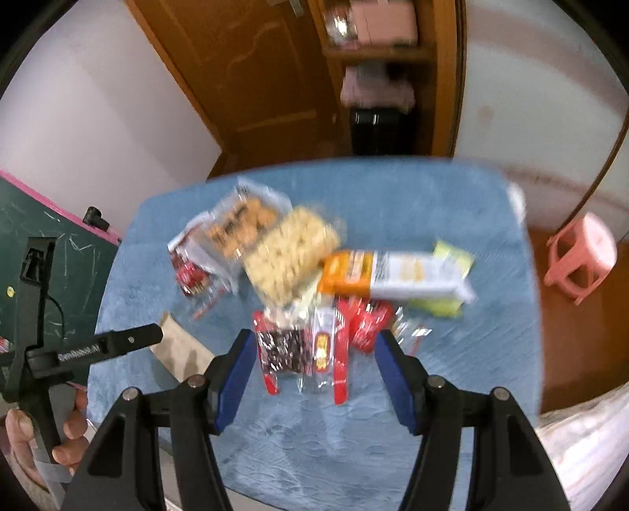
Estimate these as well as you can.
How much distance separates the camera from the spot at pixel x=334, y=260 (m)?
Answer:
That's 0.196 meters.
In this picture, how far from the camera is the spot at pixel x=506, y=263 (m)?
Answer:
0.187 meters.
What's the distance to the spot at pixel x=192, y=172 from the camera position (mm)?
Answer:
1210 millimeters.
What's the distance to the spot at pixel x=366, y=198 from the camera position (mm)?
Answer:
It's about 257 millimeters away.
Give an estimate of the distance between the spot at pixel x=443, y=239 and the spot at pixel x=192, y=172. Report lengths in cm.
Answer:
It comes to 142.5 centimeters.
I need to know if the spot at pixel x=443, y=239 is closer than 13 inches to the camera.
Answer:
yep
